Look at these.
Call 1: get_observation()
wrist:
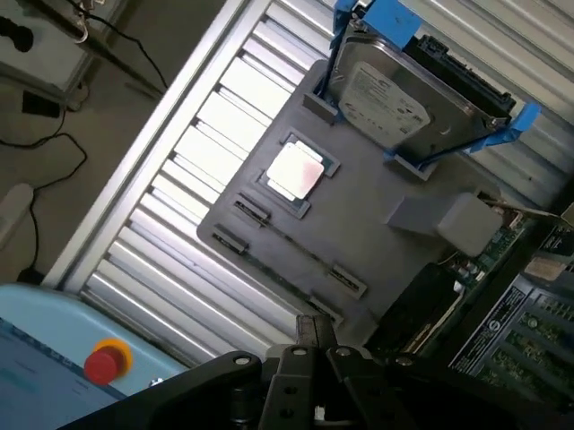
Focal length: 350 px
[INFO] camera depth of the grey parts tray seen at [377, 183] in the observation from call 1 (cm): 33.3
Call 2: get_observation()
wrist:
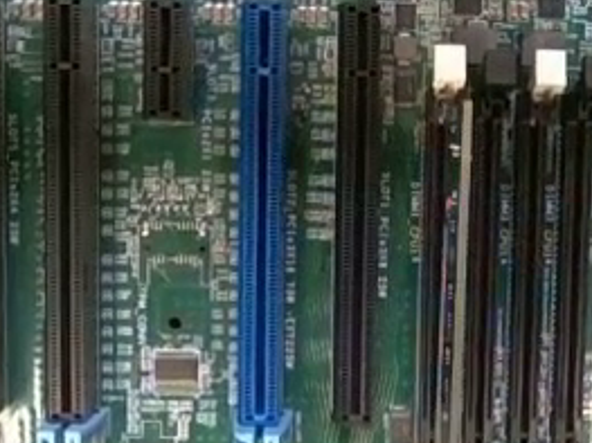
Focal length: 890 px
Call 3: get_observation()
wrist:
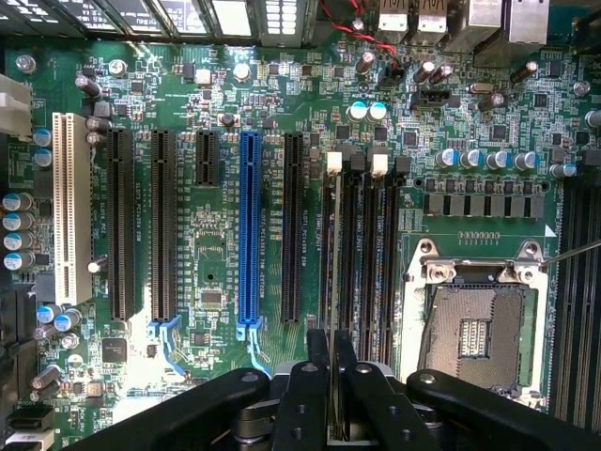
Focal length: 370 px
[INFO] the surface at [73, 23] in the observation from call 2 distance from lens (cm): 18.5
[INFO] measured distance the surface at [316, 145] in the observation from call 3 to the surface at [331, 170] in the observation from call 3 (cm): 2.2
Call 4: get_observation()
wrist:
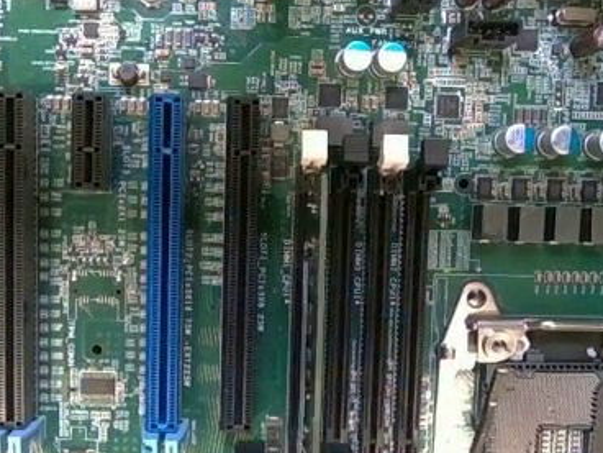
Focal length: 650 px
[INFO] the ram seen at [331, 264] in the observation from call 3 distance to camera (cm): 18.3
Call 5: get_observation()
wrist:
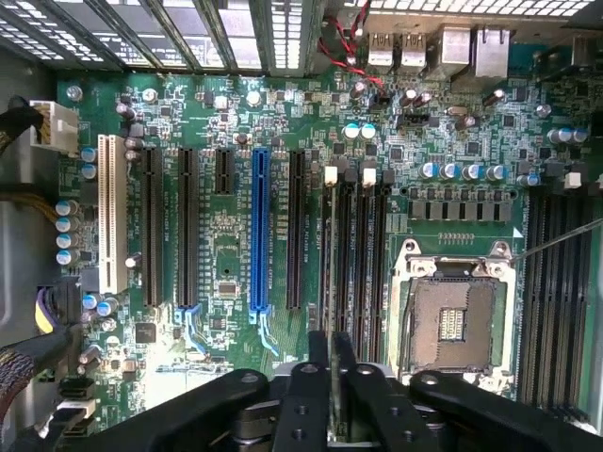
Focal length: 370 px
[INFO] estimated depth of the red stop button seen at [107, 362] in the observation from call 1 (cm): 29.4
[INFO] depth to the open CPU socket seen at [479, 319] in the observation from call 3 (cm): 18.8
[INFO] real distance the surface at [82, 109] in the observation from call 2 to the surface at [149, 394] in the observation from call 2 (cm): 6.4
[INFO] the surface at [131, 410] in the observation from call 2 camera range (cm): 20.1
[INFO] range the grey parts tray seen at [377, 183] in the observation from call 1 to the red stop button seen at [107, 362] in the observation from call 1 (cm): 28.5
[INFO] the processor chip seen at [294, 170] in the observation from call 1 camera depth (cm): 32.1
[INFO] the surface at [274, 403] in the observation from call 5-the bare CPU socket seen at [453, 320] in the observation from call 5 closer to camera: surface at [274, 403] in the observation from call 5
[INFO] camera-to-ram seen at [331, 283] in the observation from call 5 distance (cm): 21.4
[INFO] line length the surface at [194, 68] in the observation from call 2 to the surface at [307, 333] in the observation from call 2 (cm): 6.4
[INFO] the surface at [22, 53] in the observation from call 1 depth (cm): 102.6
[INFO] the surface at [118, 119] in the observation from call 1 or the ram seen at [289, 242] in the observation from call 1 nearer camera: ram seen at [289, 242] in the observation from call 1
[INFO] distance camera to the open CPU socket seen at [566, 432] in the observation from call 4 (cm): 19.0
